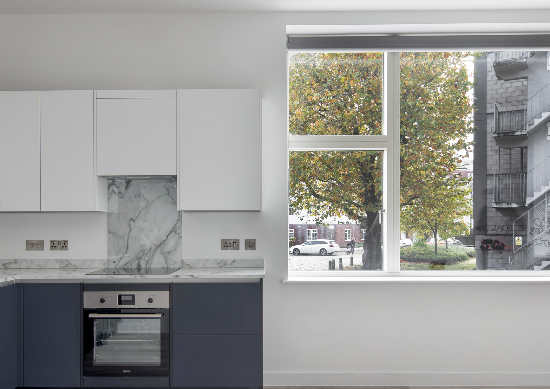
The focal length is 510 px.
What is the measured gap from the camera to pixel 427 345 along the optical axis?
3.78 metres

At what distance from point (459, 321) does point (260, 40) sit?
2.50 m

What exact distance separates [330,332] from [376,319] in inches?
13.7

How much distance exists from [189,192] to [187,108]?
565 mm

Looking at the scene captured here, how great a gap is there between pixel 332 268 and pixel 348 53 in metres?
1.66

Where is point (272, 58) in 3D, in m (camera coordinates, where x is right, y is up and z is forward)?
(-0.02, 0.99, 3.71)

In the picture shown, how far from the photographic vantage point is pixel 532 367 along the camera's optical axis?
3.82 meters

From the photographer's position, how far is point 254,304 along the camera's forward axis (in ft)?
10.3

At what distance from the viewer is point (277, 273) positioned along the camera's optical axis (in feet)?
12.1

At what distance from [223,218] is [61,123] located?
51.1 inches

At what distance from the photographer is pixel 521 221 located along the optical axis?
406 cm

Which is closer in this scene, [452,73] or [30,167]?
[30,167]

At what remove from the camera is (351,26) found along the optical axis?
3.75 meters

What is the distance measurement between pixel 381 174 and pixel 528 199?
1.14 m

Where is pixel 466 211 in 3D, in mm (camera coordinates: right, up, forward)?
(1459, -129, 4022)

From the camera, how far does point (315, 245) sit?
394 cm

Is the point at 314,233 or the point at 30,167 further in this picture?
the point at 314,233

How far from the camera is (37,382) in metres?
3.04

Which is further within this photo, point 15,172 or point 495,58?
point 495,58

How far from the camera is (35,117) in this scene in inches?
129

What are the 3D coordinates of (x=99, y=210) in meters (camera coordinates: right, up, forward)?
(-1.20, -0.11, 3.37)
